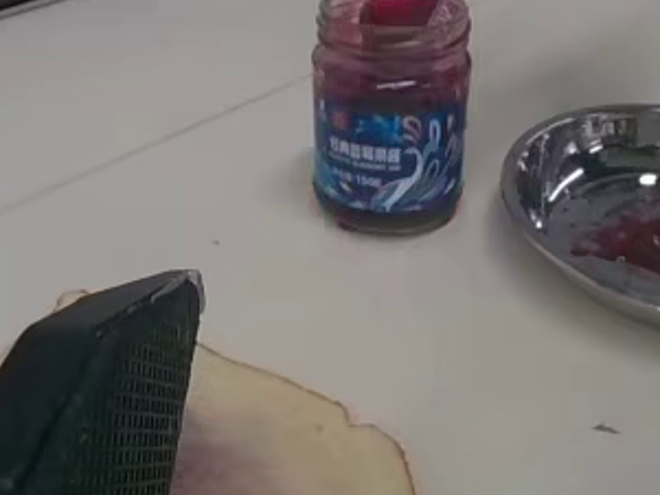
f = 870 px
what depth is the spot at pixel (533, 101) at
40.5 cm

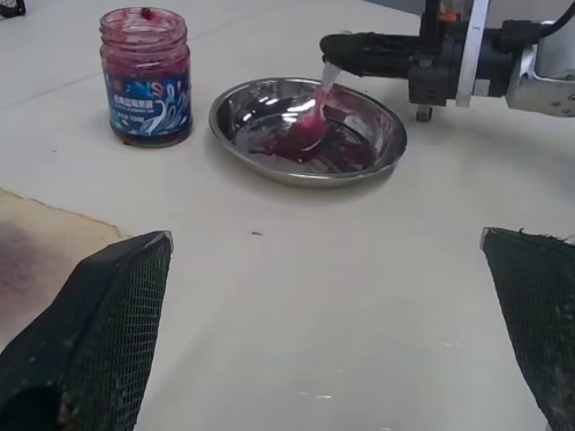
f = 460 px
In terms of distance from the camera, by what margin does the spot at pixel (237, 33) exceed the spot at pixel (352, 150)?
16.1 cm

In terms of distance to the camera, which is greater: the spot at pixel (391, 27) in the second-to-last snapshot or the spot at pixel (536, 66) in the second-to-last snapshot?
the spot at pixel (536, 66) in the second-to-last snapshot

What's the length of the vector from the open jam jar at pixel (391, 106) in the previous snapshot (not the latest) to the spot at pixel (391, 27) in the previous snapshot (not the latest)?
2.6 cm

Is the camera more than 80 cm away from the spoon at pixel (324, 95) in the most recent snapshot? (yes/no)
no

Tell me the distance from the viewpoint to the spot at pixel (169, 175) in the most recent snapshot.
29.8 cm

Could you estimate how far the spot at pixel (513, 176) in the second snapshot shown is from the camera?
34.7 cm

